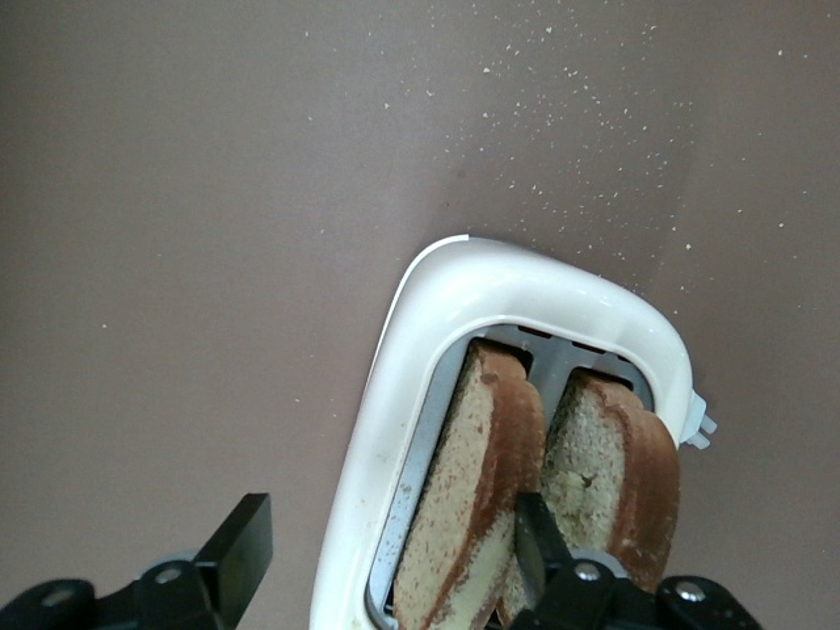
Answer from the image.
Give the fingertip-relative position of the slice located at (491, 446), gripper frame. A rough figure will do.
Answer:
Seen from the gripper's frame, the fingertips reach the slice located at (491, 446) by moving 29mm right, 29mm up and 20mm back.
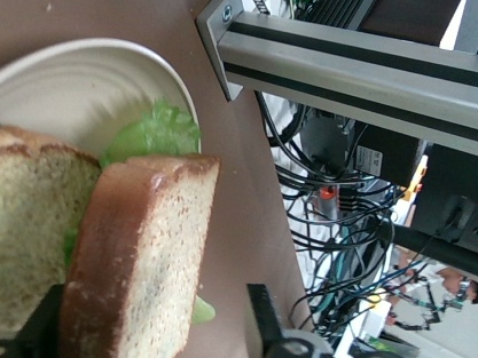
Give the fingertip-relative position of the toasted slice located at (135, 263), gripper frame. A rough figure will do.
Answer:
Seen from the gripper's frame, the fingertips reach the toasted slice located at (135, 263) by moving 5mm left, 26mm up and 28mm back.
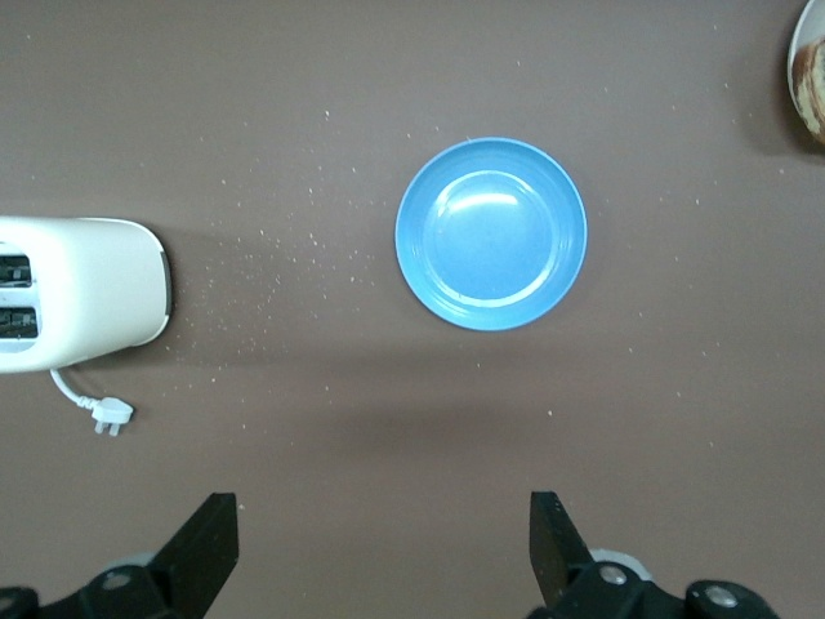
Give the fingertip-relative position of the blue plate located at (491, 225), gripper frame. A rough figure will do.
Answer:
Seen from the gripper's frame, the fingertips reach the blue plate by moving 89mm right, 125mm up and 383mm forward.
